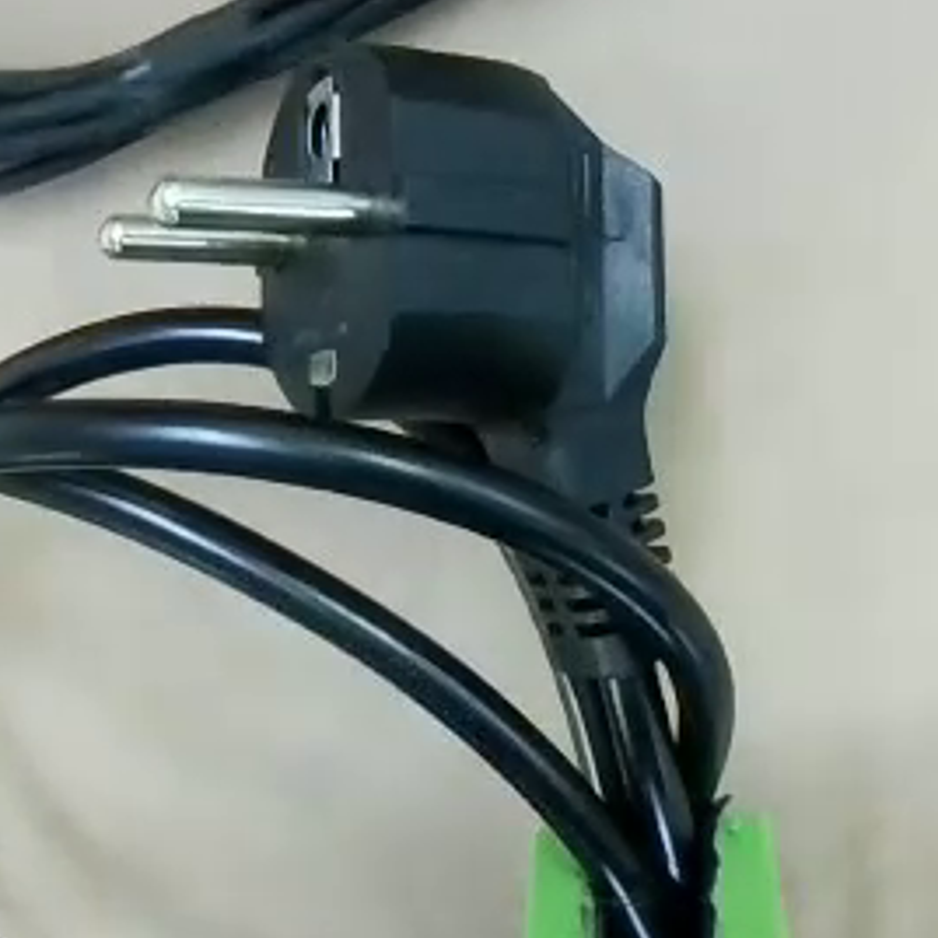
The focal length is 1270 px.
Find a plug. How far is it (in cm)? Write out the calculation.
Position in the image: (460, 257)
Endpoints: (365, 423), (498, 66)
Span in pixels = sqrt((498 - 365)^2 + (423 - 66)^2) = 381 px
Physical span: about 3.6 cm
Depth = focal length * physical span / span in pixels = 1270 * 3.6 / 381 = 12.0 cm
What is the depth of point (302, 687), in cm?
22.4
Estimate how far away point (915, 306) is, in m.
0.170
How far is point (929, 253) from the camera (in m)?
0.166
